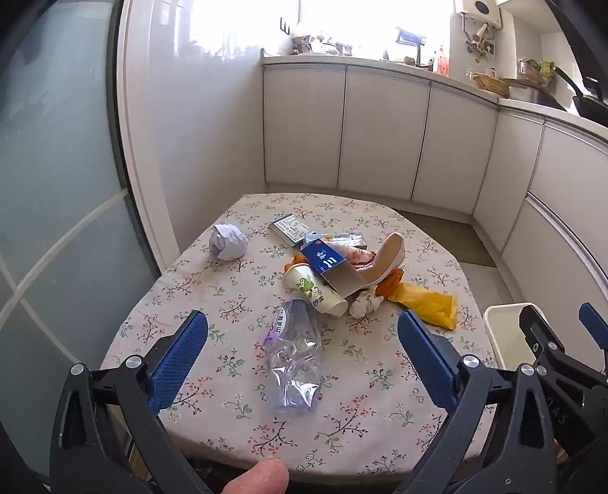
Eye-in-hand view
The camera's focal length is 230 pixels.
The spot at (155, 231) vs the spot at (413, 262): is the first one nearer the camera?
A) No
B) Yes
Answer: B
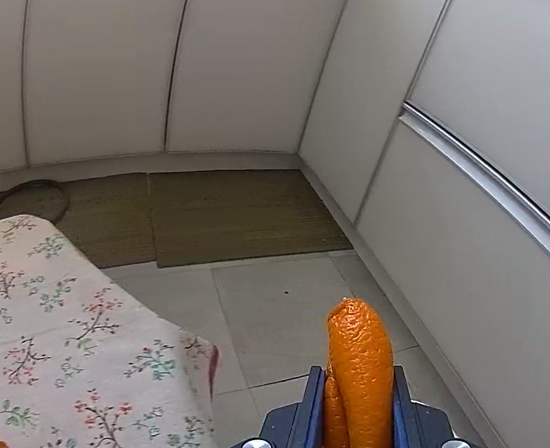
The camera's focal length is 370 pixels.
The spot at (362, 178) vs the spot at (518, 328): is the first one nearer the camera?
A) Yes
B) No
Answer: B
